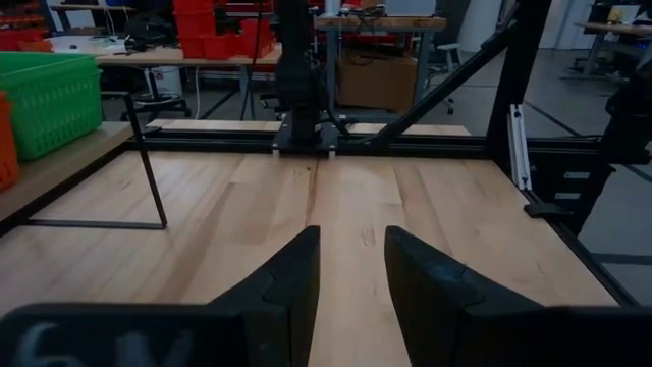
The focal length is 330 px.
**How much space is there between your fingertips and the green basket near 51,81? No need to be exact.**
About 12in.

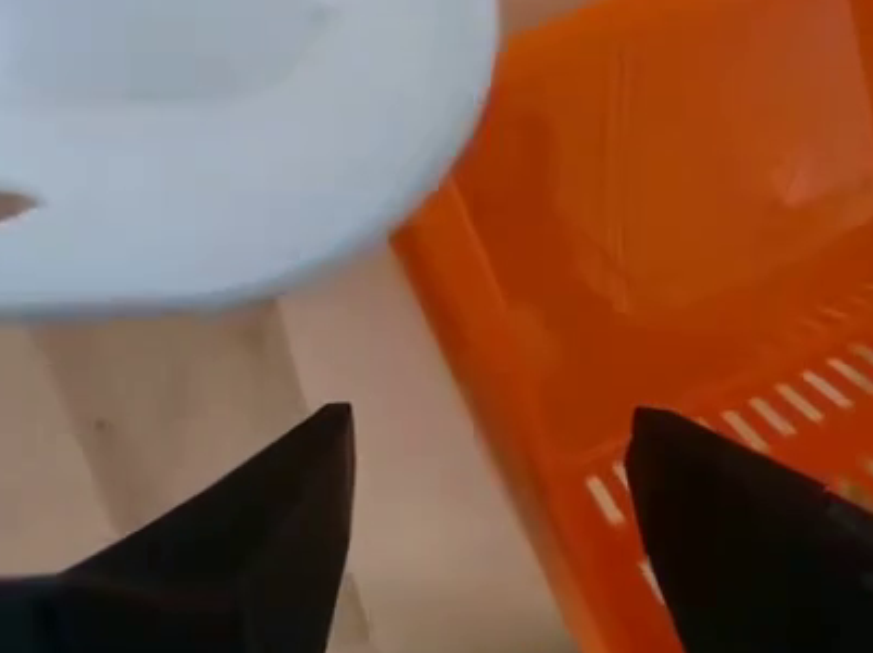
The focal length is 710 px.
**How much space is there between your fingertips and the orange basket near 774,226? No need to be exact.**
About 3in.

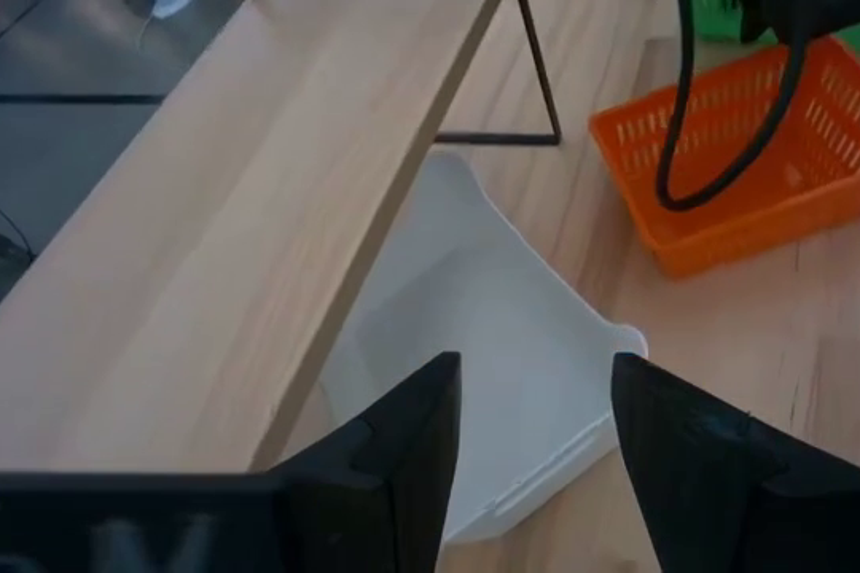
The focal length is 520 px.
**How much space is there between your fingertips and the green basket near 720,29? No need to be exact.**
About 16in.

